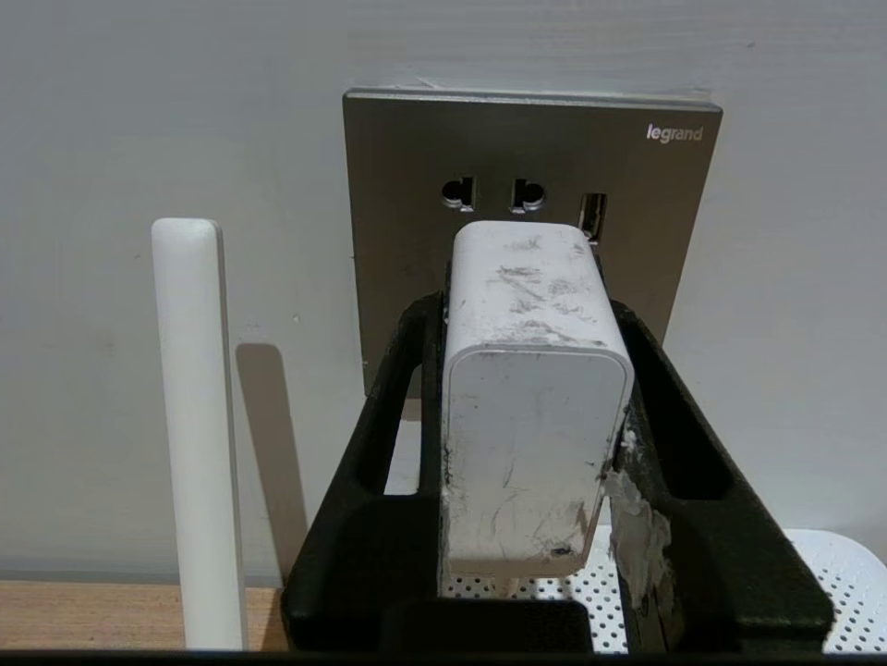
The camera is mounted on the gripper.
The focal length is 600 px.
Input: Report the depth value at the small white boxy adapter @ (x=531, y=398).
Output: about 0.095 m
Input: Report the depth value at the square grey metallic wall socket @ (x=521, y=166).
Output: about 0.139 m
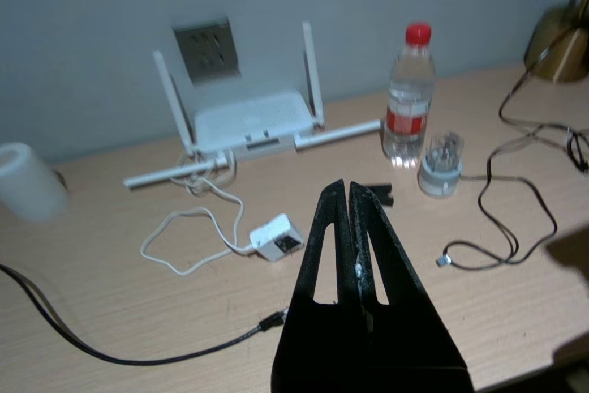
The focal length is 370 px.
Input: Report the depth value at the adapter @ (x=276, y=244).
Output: about 0.487 m
